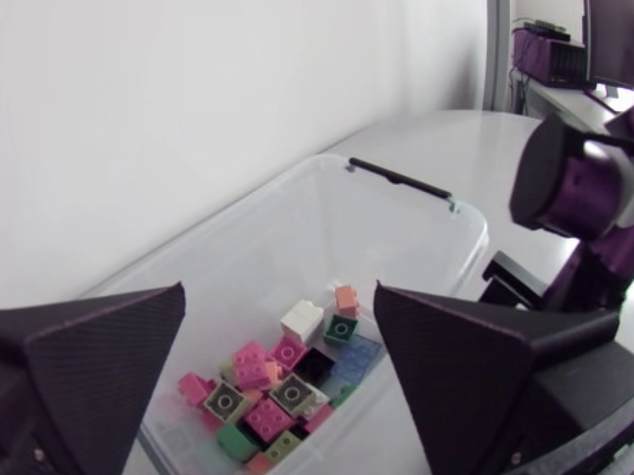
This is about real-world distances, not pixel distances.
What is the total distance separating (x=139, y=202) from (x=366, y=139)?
504 millimetres

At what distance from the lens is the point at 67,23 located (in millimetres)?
259

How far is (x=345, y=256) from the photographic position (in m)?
0.380

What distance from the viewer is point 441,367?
72 mm

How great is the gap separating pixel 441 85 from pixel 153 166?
982 mm

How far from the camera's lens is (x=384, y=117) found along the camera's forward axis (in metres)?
0.836

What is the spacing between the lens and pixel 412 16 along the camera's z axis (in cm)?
73.7

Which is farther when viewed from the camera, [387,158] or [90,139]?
[387,158]

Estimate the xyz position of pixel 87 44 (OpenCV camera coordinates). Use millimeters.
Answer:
(-297, -252, 295)

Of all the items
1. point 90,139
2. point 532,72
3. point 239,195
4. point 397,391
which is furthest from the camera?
point 532,72

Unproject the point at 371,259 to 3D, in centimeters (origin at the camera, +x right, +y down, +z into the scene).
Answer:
(6.0, 2.4, 35.4)

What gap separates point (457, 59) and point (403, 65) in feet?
1.351

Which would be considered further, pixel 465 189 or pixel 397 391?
pixel 465 189

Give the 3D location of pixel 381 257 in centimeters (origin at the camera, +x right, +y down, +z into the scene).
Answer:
(6.9, 2.2, 34.2)

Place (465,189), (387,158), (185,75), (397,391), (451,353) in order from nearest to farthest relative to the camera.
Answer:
(451,353) → (397,391) → (185,75) → (465,189) → (387,158)

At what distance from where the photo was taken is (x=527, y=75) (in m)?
1.040

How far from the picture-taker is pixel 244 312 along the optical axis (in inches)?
12.70

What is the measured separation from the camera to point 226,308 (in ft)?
0.988

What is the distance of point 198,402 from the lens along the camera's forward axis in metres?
0.264

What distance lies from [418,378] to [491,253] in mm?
423

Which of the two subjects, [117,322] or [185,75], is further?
[185,75]

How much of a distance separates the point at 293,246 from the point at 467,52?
4.006 ft

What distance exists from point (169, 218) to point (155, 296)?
0.488 meters
